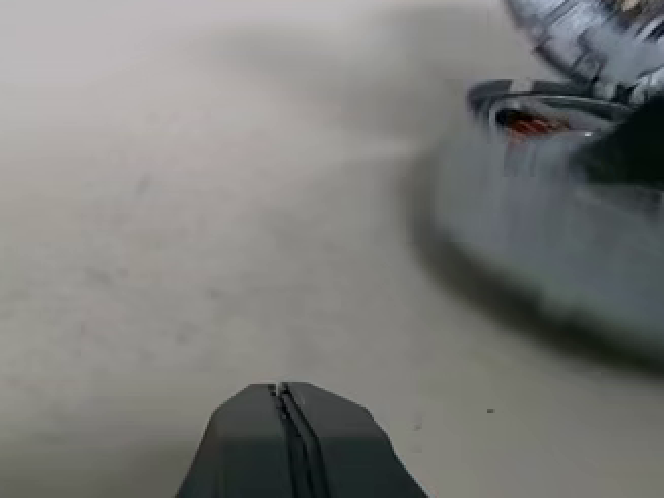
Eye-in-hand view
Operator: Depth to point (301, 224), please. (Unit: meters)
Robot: It's roughly 0.189 m from the lens.
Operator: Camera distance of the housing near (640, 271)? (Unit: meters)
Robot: Close to 0.161 m.
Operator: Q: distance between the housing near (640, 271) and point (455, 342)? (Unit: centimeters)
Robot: About 3.6 cm, straight-line.
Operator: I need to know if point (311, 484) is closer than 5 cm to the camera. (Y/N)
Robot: N.
